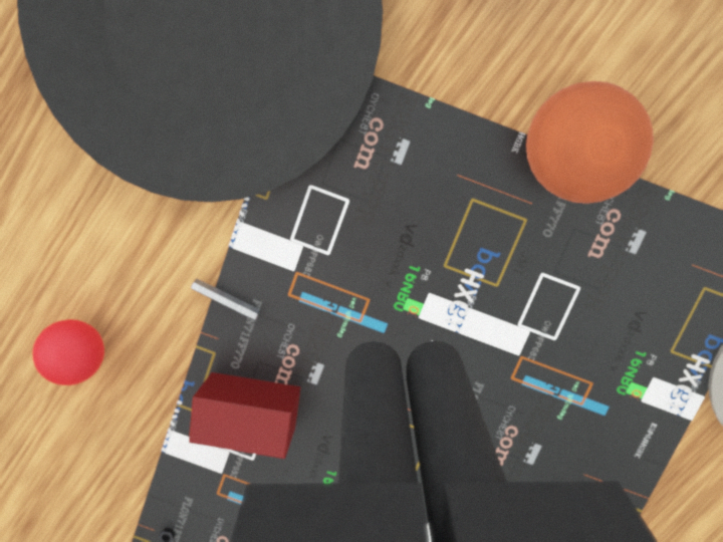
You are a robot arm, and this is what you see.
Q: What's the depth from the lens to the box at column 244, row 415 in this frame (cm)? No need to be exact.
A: 40
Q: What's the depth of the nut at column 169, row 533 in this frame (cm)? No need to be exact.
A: 47
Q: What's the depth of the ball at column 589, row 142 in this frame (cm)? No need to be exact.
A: 33
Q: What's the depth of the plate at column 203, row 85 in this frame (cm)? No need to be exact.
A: 40
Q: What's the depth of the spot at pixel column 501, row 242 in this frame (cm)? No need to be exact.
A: 41
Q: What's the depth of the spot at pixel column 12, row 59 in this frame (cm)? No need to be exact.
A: 40
